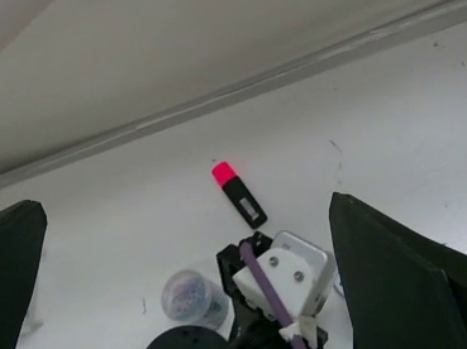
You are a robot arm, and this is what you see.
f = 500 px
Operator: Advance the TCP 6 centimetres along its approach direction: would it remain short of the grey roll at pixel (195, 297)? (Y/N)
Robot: Y
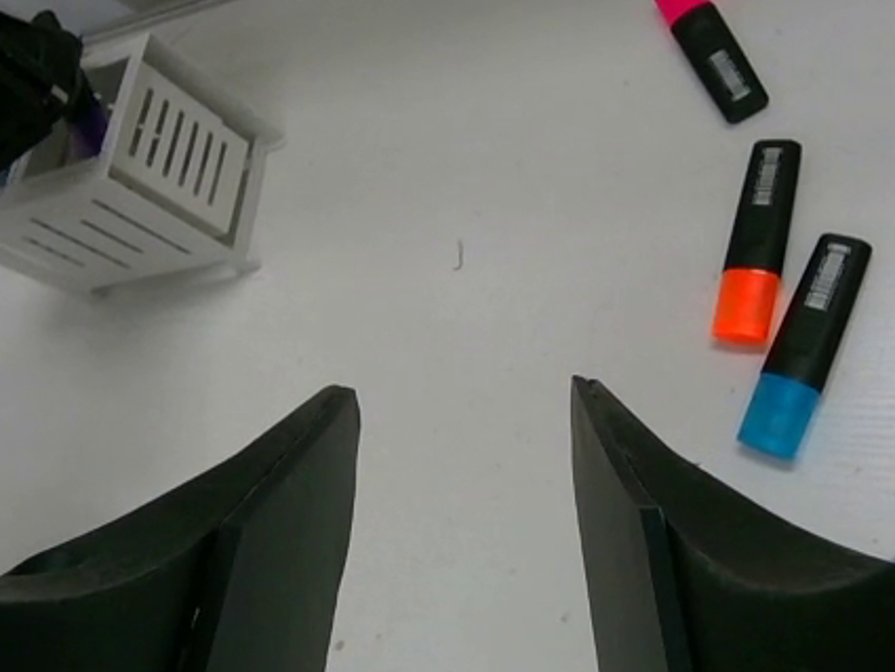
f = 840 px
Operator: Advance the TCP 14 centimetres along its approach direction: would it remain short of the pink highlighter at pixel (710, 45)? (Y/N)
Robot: Y
